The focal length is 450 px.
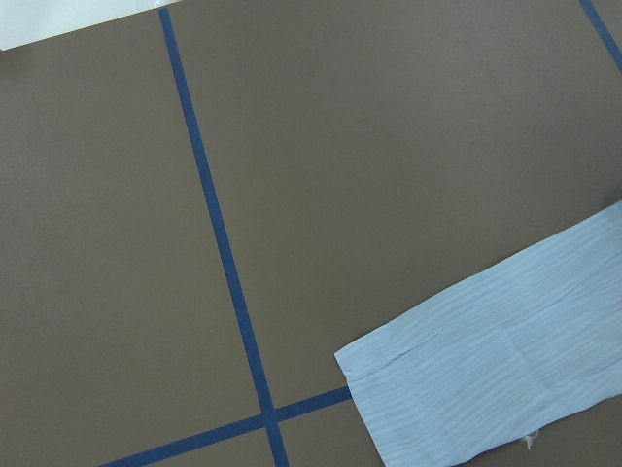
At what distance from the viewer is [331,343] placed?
35.7 cm

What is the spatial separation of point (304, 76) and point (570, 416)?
0.36m

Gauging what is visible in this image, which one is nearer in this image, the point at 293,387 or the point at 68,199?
the point at 293,387

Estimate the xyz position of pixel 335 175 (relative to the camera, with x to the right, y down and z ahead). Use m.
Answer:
(0.021, -0.053, 0.394)

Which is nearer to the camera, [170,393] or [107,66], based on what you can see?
[170,393]

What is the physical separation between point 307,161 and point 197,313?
16.0 centimetres

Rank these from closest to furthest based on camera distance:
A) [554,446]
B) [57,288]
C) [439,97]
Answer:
[554,446] → [57,288] → [439,97]

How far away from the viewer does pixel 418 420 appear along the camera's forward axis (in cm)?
33.9

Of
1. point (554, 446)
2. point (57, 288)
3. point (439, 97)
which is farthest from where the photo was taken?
point (439, 97)

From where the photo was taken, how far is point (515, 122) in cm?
40.5

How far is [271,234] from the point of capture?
38.1 centimetres

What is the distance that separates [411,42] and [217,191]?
23.1 centimetres

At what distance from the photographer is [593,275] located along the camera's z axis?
0.37m

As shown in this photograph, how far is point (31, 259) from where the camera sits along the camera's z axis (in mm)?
379

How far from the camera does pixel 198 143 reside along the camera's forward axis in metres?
0.41

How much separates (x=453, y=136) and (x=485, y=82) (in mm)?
65

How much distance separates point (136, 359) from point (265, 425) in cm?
11.4

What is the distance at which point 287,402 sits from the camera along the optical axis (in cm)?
34.6

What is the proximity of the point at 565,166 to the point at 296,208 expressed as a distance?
236 millimetres

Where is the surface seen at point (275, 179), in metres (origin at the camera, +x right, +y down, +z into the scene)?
(-0.031, -0.049, 0.394)

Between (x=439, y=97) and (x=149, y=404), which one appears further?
(x=439, y=97)

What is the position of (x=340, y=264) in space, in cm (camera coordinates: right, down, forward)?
(2.4, 2.3, 37.3)

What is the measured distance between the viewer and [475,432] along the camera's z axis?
33.6 centimetres
